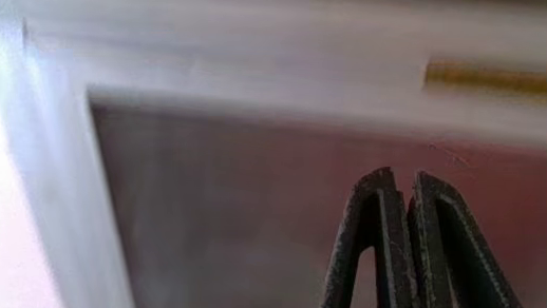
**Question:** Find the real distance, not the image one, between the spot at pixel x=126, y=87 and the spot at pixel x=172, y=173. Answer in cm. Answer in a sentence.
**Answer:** It's about 8.0 cm.

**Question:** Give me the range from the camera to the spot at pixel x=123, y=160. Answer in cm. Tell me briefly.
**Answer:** Estimated at 52.9 cm.

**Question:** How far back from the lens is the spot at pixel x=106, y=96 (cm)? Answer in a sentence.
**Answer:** It's 49.0 cm away.

